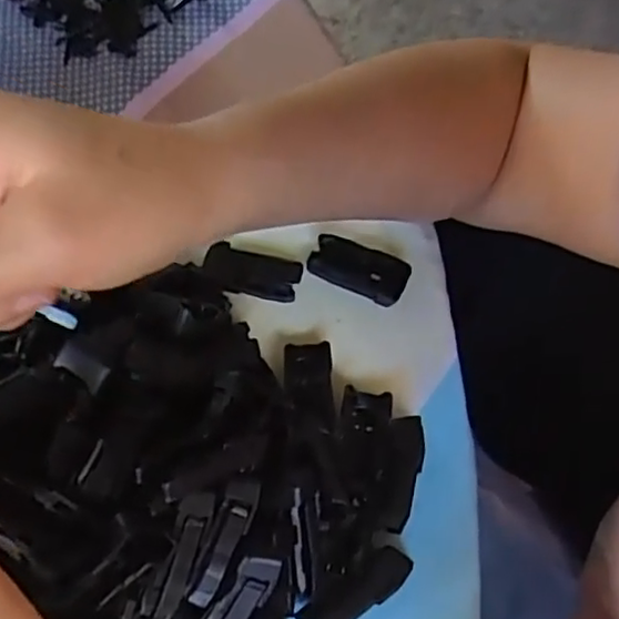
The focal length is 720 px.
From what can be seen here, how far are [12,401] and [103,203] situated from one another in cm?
9.2

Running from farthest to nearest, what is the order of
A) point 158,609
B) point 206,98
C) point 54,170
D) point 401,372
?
point 206,98, point 401,372, point 158,609, point 54,170

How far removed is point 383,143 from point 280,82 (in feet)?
0.523

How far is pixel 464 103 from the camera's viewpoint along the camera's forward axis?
0.309m

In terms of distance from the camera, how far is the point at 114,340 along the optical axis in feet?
0.833

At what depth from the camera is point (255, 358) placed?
1.022 ft

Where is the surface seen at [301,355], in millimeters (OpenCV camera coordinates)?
(-3, 21, 327)

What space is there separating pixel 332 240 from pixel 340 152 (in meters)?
0.081

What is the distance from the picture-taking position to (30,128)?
0.605 ft

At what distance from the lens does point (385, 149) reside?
11.12 inches

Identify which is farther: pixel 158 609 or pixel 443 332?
pixel 443 332

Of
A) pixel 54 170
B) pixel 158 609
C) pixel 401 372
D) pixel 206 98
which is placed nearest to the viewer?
pixel 54 170

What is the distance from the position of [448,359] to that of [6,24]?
1.110ft

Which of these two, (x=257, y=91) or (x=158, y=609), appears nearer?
(x=158, y=609)

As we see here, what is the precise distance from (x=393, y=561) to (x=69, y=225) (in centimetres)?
17.6

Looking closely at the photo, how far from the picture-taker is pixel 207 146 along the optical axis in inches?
8.56

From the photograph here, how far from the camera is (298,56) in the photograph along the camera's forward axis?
420 millimetres

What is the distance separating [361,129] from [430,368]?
0.112 metres

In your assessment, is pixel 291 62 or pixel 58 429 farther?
pixel 291 62

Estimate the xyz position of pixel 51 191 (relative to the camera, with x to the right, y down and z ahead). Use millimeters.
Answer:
(-62, -28, 176)

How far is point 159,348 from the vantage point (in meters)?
0.265

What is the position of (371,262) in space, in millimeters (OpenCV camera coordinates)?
(29, -22, 338)

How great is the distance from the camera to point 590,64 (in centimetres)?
32.5
